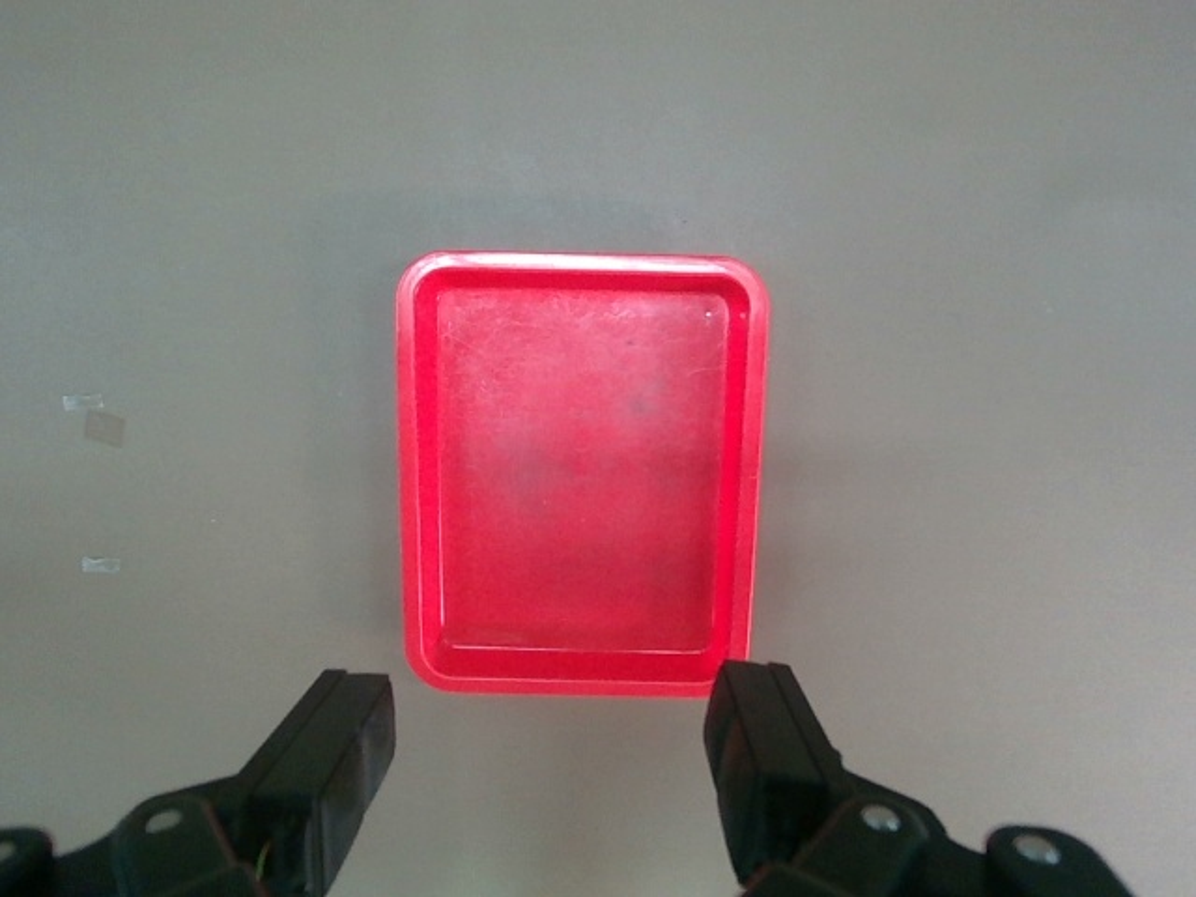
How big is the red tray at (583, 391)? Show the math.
True span ≈ 33.2 cm
Edge pixels: (573, 694), (583, 257)
Apparent span = √((583 - 573)² + (694 - 257)²) = 437 px
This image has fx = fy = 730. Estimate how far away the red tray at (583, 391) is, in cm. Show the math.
Distance from the camera = focal length · true span / apparent span = 730 · 33.2 / 437 = 55.5 cm
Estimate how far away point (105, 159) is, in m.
0.53
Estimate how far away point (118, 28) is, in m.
0.51
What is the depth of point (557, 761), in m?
0.60
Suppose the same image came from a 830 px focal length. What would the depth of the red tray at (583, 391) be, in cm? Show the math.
Distance from the camera = focal length · true span / apparent span = 830 · 33.2 / 437 = 63.1 cm
